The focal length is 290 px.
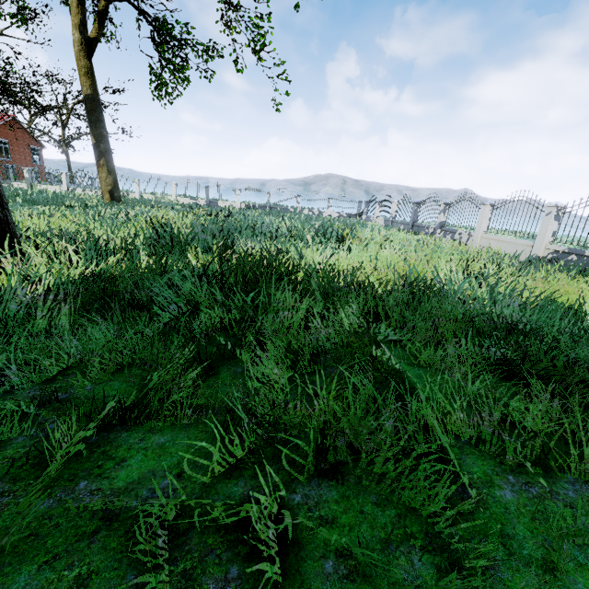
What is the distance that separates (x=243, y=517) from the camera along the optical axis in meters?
1.50

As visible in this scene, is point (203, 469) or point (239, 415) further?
point (239, 415)

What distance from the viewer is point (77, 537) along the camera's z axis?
1351mm

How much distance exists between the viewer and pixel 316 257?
23.6 ft

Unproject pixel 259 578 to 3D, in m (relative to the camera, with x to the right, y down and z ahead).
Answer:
(-0.15, 1.22, 1.27)

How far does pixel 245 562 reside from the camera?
132cm

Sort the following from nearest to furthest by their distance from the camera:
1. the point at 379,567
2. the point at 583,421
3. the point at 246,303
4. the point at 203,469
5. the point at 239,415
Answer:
the point at 379,567
the point at 203,469
the point at 239,415
the point at 583,421
the point at 246,303

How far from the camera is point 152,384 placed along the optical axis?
2.32m

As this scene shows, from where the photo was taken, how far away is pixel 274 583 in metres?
1.25

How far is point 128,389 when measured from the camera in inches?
93.0

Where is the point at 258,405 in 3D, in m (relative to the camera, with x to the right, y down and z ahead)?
(-0.25, 0.75, 2.00)

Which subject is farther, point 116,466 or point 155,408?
point 155,408

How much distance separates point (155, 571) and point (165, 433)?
0.81 metres

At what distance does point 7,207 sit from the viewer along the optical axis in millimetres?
4500

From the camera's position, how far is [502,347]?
340cm

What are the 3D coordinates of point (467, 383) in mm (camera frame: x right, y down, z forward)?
(1559, 802, 2660)

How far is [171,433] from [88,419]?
1.98 feet

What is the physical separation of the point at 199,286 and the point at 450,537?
3.98 metres

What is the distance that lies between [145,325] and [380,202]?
81.5 ft

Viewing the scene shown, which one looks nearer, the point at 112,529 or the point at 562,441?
the point at 112,529

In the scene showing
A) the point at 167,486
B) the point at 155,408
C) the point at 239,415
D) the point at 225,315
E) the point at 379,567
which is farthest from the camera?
the point at 225,315

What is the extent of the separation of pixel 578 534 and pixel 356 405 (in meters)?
1.28

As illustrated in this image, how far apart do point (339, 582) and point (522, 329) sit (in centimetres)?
412
